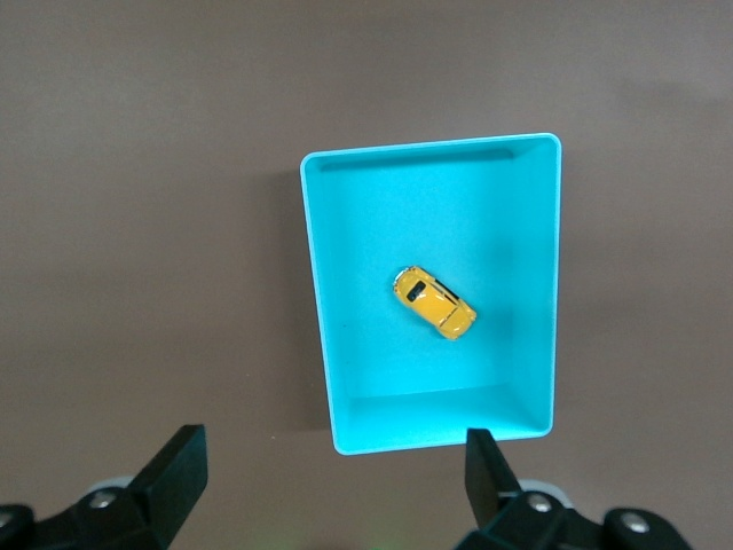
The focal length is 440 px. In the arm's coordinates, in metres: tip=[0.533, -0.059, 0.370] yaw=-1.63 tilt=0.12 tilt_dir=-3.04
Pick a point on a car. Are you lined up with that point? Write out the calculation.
Car: at (435, 304)
Going straight down, the gripper lands at: (350, 253)
Error right in the image ≈ 0.096 m
Error up in the image ≈ -0.054 m
Image right, in the arm's axes = (cos(yaw), sin(yaw)) = (cos(-1.63), sin(-1.63)) = (-0.059, -0.998)
Image up, in the arm's axes = (-sin(yaw), cos(yaw)) = (0.998, -0.059)
Move = error right × image right + error up × image up = 0.096 × (-0.059, -0.998) + (-0.054) × (0.998, -0.059) = (-0.060, -0.093) m
Goal = tip + move = (0.533, -0.059) + (-0.060, -0.093) = (0.473, -0.152) m
Length of the move = √((-0.060)² + (-0.093)²) = 0.111 m
Lined up (within 0.02 m)? 0.111 ≥ 0.02, so no
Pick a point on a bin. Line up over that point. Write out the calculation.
Bin: at (317, 297)
Going straight down, the gripper lands at: (350, 253)
Error right in the image ≈ -0.032 m
Error up in the image ≈ -0.024 m
Image right, in the arm's axes = (cos(yaw), sin(yaw)) = (cos(-1.63), sin(-1.63)) = (-0.059, -0.998)
Image up, in the arm's axes = (-sin(yaw), cos(yaw)) = (0.998, -0.059)
Move = error right × image right + error up × image up = -0.032 × (-0.059, -0.998) + (-0.024) × (0.998, -0.059) = (-0.022, 0.033) m
Goal = tip + move = (0.533, -0.059) + (-0.022, 0.033) = (0.511, -0.026) m
Length of the move = √((-0.022)² + 0.033²) = 0.040 m
Already lined up (within 0.02 m)? 0.040 ≥ 0.02, so no
